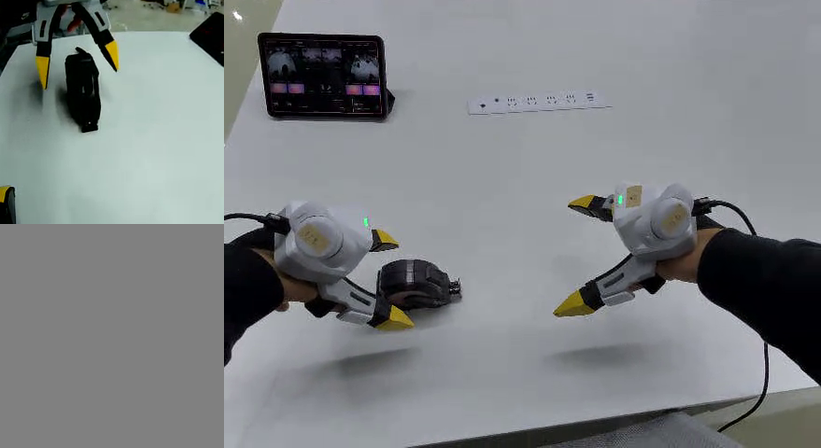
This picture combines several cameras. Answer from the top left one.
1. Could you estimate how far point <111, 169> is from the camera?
221 mm
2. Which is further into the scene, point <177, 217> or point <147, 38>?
Point <147, 38>
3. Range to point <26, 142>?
249 mm
